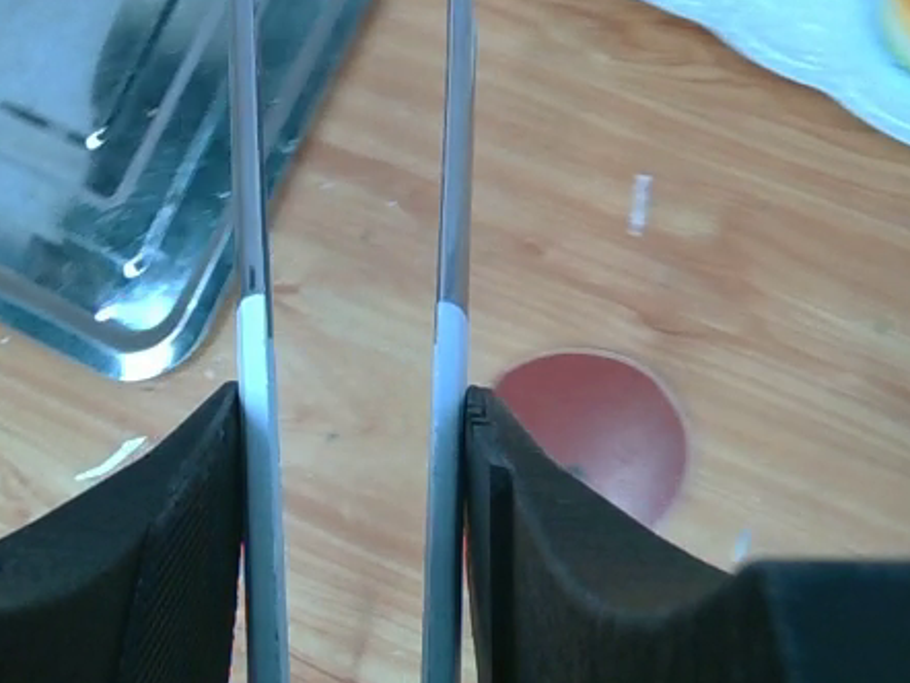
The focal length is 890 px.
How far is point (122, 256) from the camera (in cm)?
39.1
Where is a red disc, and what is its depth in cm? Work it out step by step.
Position in the image: (596, 410)
Opposite edges: (526, 362), (683, 475)
Apparent span = √((683 − 526)² + (475 − 362)²) = 193 px
Physical span ≈ 7.7 cm
Distance = focal length × physical span ÷ apparent span = 890 × 7.7 ÷ 193 = 35.5 cm
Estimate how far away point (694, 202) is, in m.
0.370
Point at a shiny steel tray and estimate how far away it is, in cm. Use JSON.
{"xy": [38, 186], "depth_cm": 40.0}
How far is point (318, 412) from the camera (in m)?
0.374
